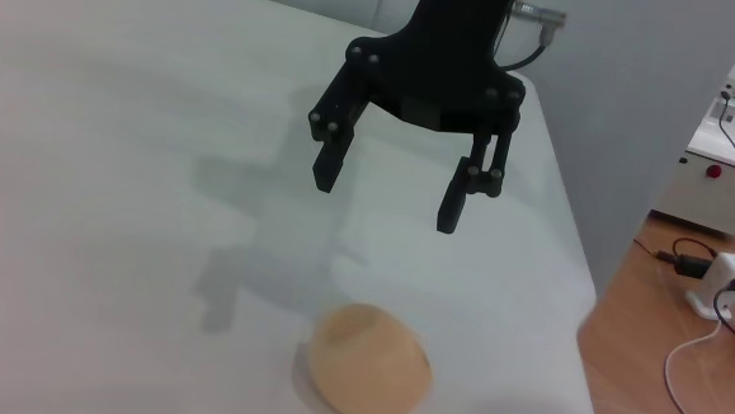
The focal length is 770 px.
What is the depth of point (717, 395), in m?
1.453
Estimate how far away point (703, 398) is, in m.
1.437
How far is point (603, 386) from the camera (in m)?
1.388
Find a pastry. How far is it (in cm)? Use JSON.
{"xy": [370, 365], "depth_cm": 38.5}
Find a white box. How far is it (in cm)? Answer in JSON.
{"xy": [715, 168], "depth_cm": 187.7}
